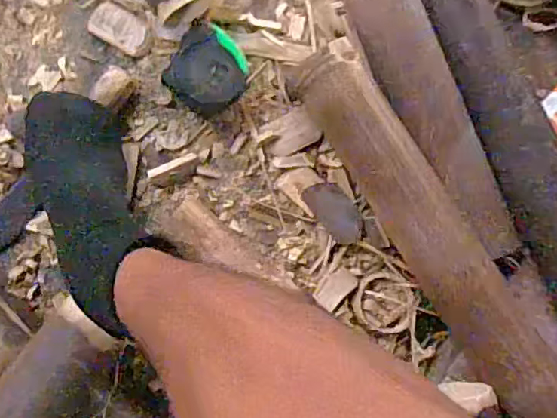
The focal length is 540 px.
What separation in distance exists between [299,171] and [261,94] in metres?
0.092

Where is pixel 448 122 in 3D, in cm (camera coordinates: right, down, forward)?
(15.9, -8.5, 55.2)

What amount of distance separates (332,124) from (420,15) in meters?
0.132

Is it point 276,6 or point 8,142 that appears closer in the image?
point 8,142

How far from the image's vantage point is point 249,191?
56.6cm

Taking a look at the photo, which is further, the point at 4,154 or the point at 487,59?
the point at 487,59

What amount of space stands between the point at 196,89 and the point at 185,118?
0.032m

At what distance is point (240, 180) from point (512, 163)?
0.858 ft

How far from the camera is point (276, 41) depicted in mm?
575

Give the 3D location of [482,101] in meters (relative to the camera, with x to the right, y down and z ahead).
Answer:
(0.194, -0.107, 0.565)

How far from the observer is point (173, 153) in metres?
0.547

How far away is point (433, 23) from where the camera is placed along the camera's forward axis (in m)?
0.546

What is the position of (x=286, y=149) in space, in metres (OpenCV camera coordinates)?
(0.005, -0.064, 0.575)

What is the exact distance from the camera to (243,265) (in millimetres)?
492

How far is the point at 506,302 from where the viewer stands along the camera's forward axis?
0.539 metres

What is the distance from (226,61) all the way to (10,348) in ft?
1.130

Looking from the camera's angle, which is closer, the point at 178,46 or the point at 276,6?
the point at 178,46

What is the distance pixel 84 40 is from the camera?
1.740 ft

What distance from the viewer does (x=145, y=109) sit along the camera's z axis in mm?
540

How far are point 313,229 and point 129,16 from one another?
0.298 metres

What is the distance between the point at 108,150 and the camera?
52.3 centimetres
